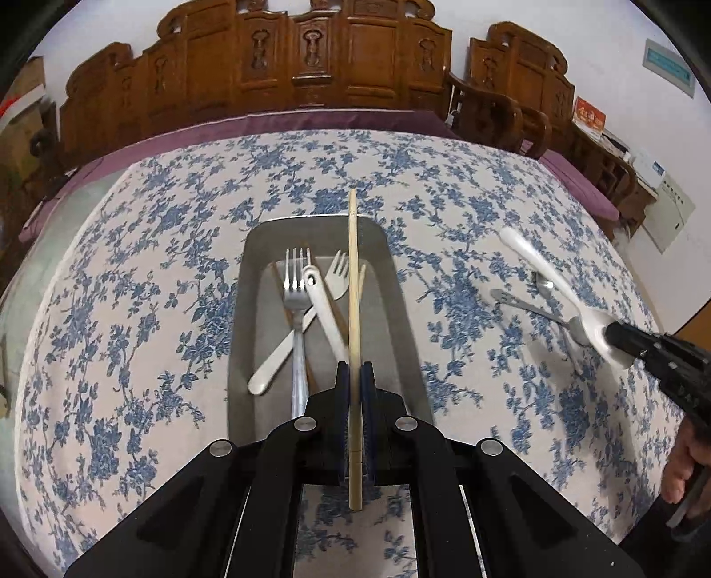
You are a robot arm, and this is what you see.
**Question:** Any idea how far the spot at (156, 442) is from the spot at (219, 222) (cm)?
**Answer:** about 26.6 cm

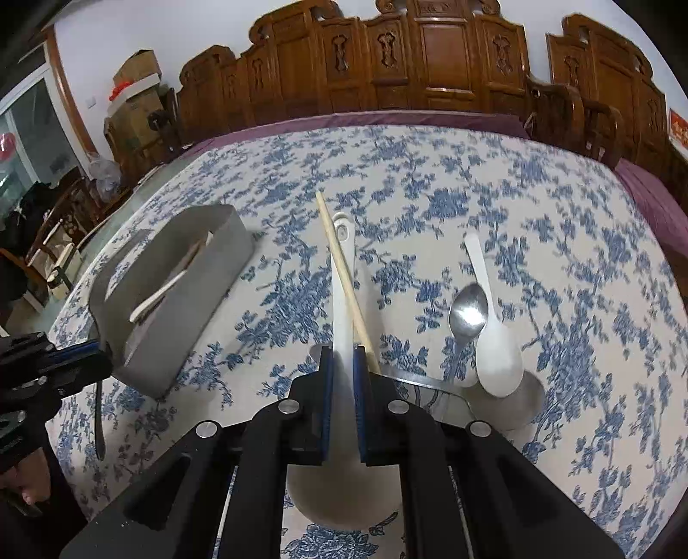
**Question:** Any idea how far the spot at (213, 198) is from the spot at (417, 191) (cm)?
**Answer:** about 34.3 cm

